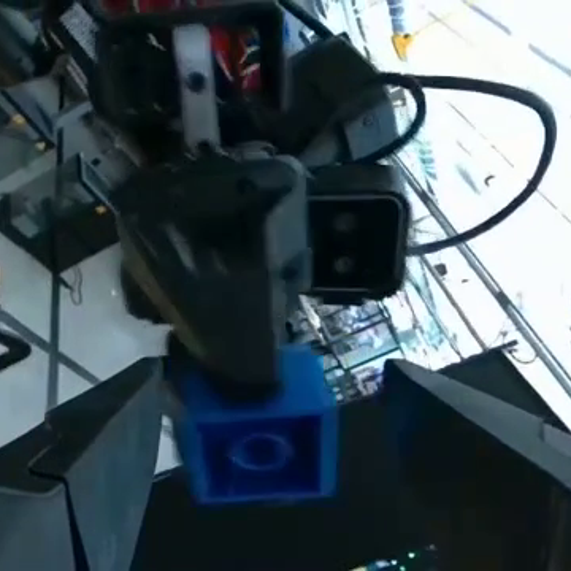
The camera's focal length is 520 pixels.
How should I move — left/right, up/down — so the gripper aims at the block near (254, 432)? Answer in centimetres.
=> Move the gripper 0.4 cm left and 1.6 cm down.
